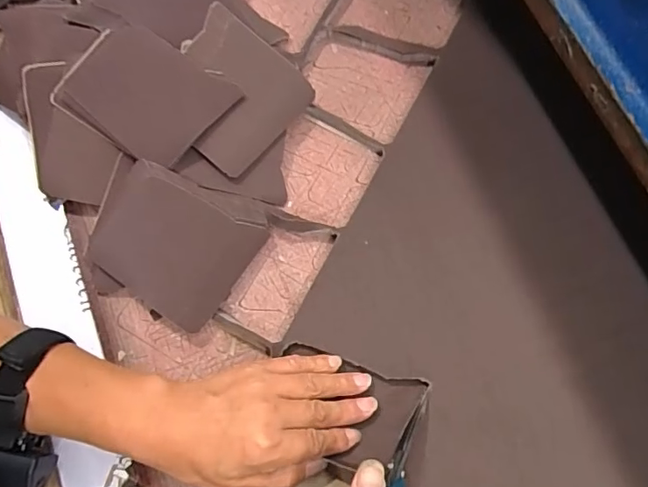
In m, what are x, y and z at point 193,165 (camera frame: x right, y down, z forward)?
(-0.108, -0.064, 0.424)

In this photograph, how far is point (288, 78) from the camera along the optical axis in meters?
0.443

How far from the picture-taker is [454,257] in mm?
413

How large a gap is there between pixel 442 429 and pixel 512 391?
0.061 m

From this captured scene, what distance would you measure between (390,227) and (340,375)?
125mm

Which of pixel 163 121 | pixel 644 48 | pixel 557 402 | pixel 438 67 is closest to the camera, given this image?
pixel 644 48

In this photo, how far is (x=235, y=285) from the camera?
0.415 meters

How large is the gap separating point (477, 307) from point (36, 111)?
15.75 inches

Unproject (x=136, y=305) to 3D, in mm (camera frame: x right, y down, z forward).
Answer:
(-152, 50, 413)

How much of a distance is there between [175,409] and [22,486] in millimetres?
122

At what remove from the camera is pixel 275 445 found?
323 millimetres

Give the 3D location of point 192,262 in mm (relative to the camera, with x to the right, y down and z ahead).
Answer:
(-103, 15, 398)

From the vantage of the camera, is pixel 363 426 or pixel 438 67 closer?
pixel 363 426

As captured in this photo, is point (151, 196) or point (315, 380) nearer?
point (315, 380)

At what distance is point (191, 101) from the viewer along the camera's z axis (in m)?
0.423

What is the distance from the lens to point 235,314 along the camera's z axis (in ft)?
1.343

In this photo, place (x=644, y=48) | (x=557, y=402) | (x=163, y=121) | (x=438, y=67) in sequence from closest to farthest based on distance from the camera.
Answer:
(x=644, y=48)
(x=557, y=402)
(x=163, y=121)
(x=438, y=67)

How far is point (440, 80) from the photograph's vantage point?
1.529 ft

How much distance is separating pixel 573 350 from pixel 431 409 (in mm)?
120

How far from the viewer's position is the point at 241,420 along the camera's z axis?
1.081 ft

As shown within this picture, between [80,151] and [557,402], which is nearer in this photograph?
[557,402]

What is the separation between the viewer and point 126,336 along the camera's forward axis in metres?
0.405

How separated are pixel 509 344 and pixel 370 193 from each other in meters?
0.163
